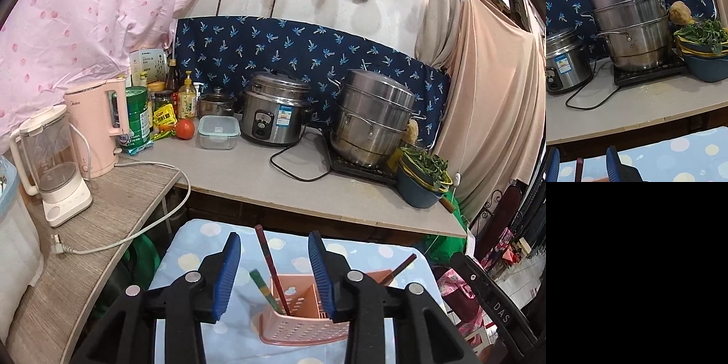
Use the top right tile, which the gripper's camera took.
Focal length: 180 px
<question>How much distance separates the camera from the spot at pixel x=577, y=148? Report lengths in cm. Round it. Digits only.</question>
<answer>59</answer>
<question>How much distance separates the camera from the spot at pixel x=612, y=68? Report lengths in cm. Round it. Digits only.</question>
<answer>92</answer>
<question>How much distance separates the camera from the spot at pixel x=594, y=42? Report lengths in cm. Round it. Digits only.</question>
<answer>98</answer>
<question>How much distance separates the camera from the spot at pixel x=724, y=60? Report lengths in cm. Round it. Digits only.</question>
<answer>54</answer>
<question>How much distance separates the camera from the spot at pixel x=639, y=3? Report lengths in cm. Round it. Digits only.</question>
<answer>56</answer>
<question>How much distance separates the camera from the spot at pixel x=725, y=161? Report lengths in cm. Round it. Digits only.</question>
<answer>36</answer>
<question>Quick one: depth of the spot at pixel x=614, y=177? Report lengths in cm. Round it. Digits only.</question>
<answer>9</answer>
